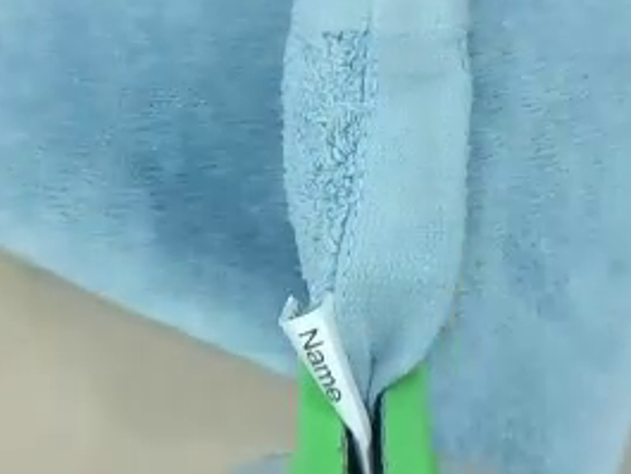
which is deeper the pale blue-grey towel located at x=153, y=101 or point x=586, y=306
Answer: pale blue-grey towel located at x=153, y=101
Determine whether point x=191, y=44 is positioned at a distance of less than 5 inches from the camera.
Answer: No.
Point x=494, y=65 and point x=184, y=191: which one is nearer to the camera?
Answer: point x=494, y=65
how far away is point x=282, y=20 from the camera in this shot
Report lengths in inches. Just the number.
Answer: 9.1
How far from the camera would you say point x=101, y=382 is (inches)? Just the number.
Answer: 10.0
